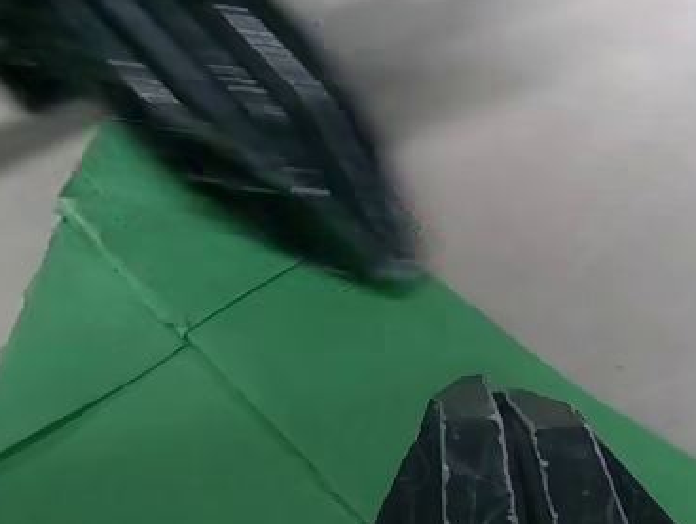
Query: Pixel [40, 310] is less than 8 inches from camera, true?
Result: Yep
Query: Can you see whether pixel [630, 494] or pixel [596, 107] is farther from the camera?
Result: Pixel [596, 107]
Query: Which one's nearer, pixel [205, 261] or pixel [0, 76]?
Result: Pixel [205, 261]
